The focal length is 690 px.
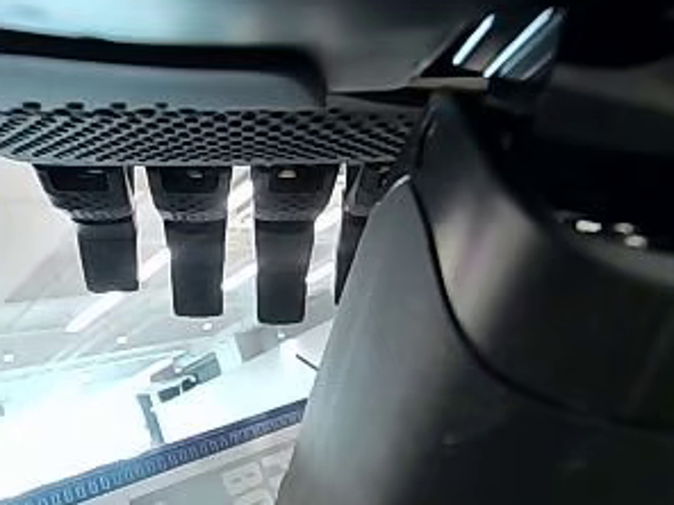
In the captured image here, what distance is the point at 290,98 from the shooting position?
0.069m

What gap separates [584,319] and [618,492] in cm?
1.7

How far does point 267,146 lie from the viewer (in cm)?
9.3

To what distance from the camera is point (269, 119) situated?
0.081 m

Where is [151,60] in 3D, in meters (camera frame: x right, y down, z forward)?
(-0.016, -0.017, 0.060)

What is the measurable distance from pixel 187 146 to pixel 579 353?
2.35 inches

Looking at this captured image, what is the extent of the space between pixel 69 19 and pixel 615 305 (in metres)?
0.046

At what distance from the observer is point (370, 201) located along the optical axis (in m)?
0.132

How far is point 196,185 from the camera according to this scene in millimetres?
126

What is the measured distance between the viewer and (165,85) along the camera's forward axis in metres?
0.066

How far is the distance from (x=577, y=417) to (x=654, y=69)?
0.089 ft

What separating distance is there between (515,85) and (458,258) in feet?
0.049

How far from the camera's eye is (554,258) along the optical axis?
5.2cm

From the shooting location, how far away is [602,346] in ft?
0.178

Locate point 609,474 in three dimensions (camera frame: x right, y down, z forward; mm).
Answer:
(22, 18, 59)

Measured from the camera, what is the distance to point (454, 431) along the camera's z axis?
59mm

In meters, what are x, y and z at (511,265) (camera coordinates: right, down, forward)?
(0.013, 0.001, 0.053)
